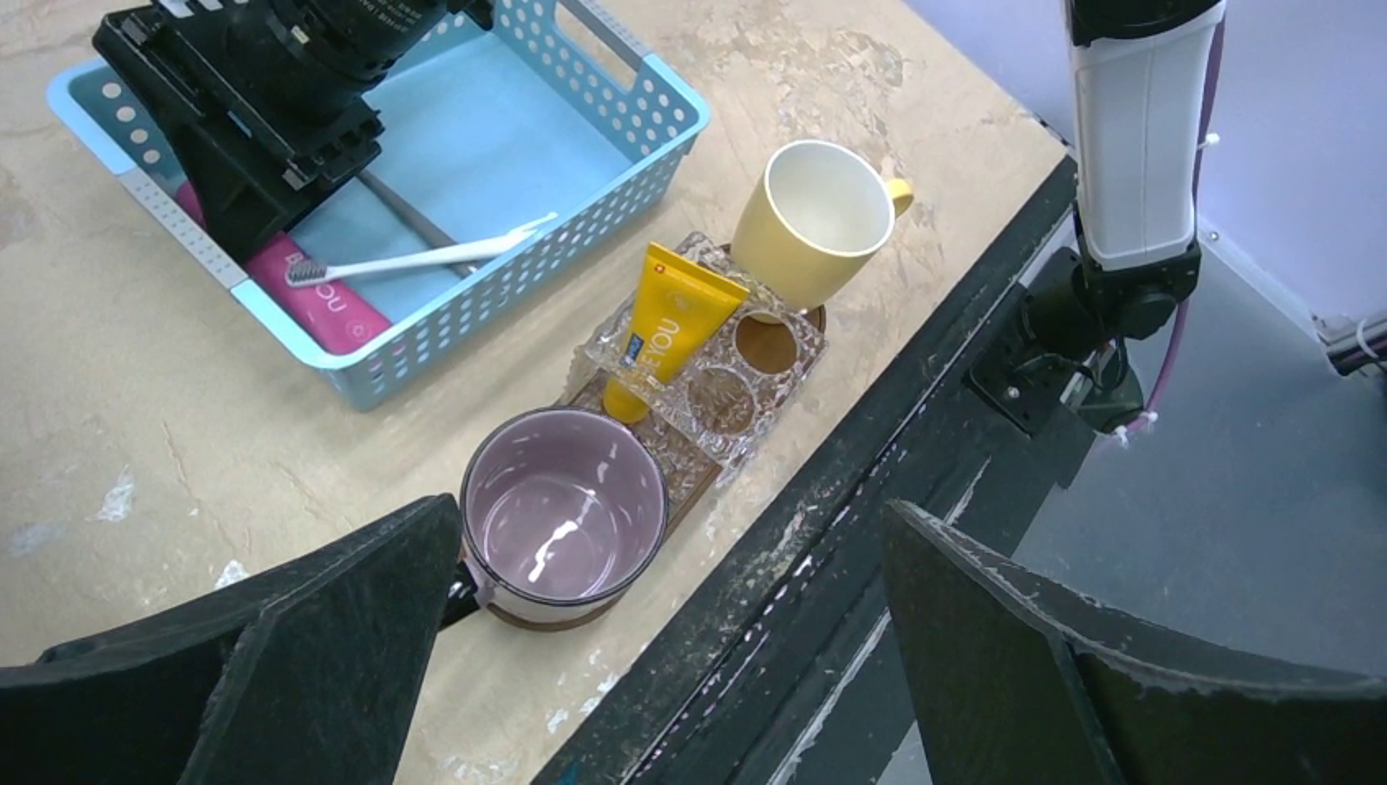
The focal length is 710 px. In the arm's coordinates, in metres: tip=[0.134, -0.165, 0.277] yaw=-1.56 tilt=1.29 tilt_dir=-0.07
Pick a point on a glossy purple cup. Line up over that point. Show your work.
Glossy purple cup: at (565, 506)
Where the gripper would land: (549, 646)
Gap right in the picture ≈ 0.000 m
Gap up in the picture ≈ 0.070 m
Picture right, in the arm's axes = (cos(yaw), sin(yaw)) = (cos(-1.56), sin(-1.56)) = (0.011, -1.000)
Picture up, in the arm's axes = (-sin(yaw), cos(yaw)) = (1.000, 0.011)
Move = gap right × picture right + gap up × picture up = 0.000 × (0.011, -1.000) + 0.070 × (1.000, 0.011) = (0.070, 0.001) m
Goal = tip + move = (0.134, -0.165) + (0.070, 0.001) = (0.204, -0.164) m
Length of the move = √(0.070² + 0.001²) = 0.070 m
Lined up already (within 0.02 m)? 0.070 ≥ 0.02, so no
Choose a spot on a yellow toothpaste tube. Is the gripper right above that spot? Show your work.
Yellow toothpaste tube: at (691, 298)
Where the gripper would land: (549, 646)
Gap right in the picture ≈ 0.034 m
Gap up in the picture ≈ 0.128 m
Picture right, in the arm's axes = (cos(yaw), sin(yaw)) = (cos(-1.56), sin(-1.56)) = (0.011, -1.000)
Picture up, in the arm's axes = (-sin(yaw), cos(yaw)) = (1.000, 0.011)
Move = gap right × picture right + gap up × picture up = 0.034 × (0.011, -1.000) + 0.128 × (1.000, 0.011) = (0.128, -0.033) m
Goal = tip + move = (0.134, -0.165) + (0.128, -0.033) = (0.262, -0.198) m
Length of the move = √(0.128² + (-0.033)²) = 0.132 m
Lined up (within 0.02 m)? 0.132 ≥ 0.02, so no
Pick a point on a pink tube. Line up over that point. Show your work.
Pink tube: at (329, 309)
Where the gripper would land: (549, 646)
Gap right in the picture ≈ -0.142 m
Gap up in the picture ≈ 0.175 m
Picture right, in the arm's axes = (cos(yaw), sin(yaw)) = (cos(-1.56), sin(-1.56)) = (0.011, -1.000)
Picture up, in the arm's axes = (-sin(yaw), cos(yaw)) = (1.000, 0.011)
Move = gap right × picture right + gap up × picture up = -0.142 × (0.011, -1.000) + 0.175 × (1.000, 0.011) = (0.173, 0.144) m
Goal = tip + move = (0.134, -0.165) + (0.173, 0.144) = (0.307, -0.021) m
Length of the move = √(0.173² + 0.144²) = 0.225 m
Lined up already (within 0.02 m)? 0.225 ≥ 0.02, so no
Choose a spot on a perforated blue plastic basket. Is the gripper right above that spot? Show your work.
Perforated blue plastic basket: at (522, 138)
Where the gripper would land: (549, 646)
Gap right in the picture ≈ -0.052 m
Gap up in the picture ≈ 0.348 m
Picture right, in the arm's axes = (cos(yaw), sin(yaw)) = (cos(-1.56), sin(-1.56)) = (0.011, -1.000)
Picture up, in the arm's axes = (-sin(yaw), cos(yaw)) = (1.000, 0.011)
Move = gap right × picture right + gap up × picture up = -0.052 × (0.011, -1.000) + 0.348 × (1.000, 0.011) = (0.347, 0.056) m
Goal = tip + move = (0.134, -0.165) + (0.347, 0.056) = (0.481, -0.109) m
Length of the move = √(0.347² + 0.056²) = 0.351 m
Lined up (within 0.02 m)? 0.351 ≥ 0.02, so no
